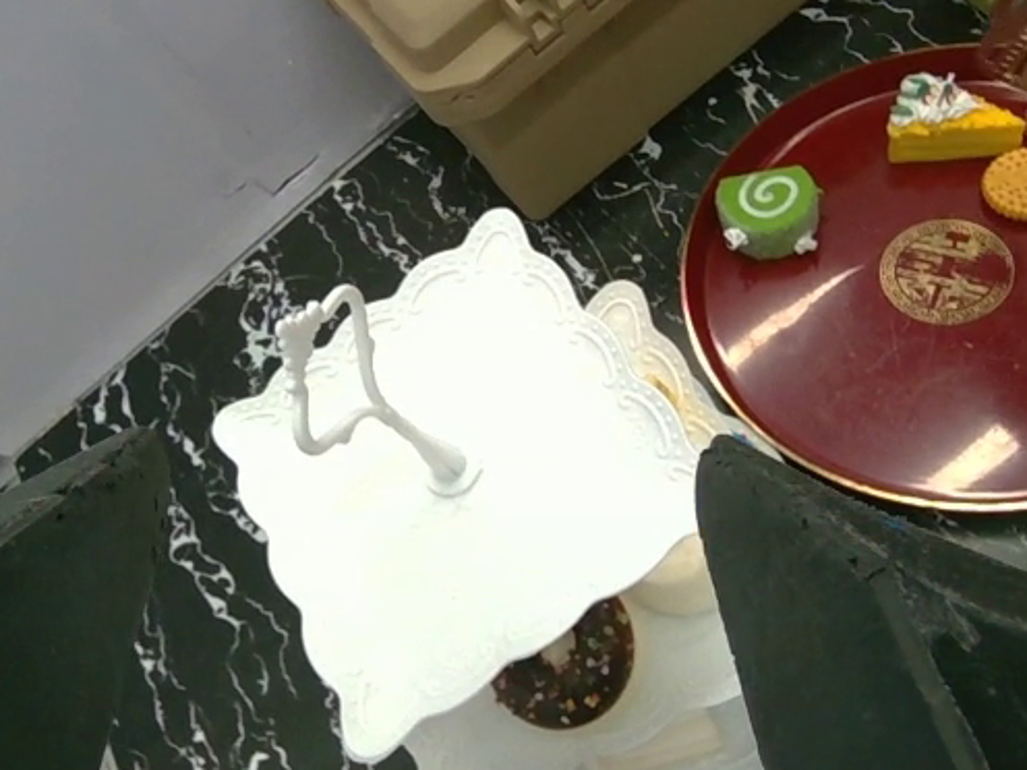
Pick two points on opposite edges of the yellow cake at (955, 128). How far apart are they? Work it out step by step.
Physical span ≈ 4.7 cm
Opposite edges: (953, 80), (957, 158)
Span in pixels = sqrt((957 - 953)^2 + (158 - 80)^2) = 78 px
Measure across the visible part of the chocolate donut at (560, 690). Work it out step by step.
Physical span ≈ 5.8 cm
Opposite edges: (518, 717), (633, 635)
Span in pixels = sqrt((633 - 518)^2 + (717 - 635)^2) = 141 px
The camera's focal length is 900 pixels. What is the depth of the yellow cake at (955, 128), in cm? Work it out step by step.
Depth = focal length * physical span / span in pixels = 900 * 4.7 / 78 = 54.2 cm
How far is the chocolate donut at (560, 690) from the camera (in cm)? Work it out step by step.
Depth = focal length * physical span / span in pixels = 900 * 5.8 / 141 = 37.0 cm
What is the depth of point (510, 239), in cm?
34.1
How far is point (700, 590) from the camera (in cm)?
36.8
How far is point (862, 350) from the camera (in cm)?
52.5
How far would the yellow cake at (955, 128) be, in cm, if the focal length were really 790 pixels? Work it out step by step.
Depth = focal length * physical span / span in pixels = 790 * 4.7 / 78 = 47.6 cm
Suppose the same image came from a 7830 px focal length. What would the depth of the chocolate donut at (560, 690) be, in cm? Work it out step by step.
Depth = focal length * physical span / span in pixels = 7830 * 5.8 / 141 = 322.1 cm
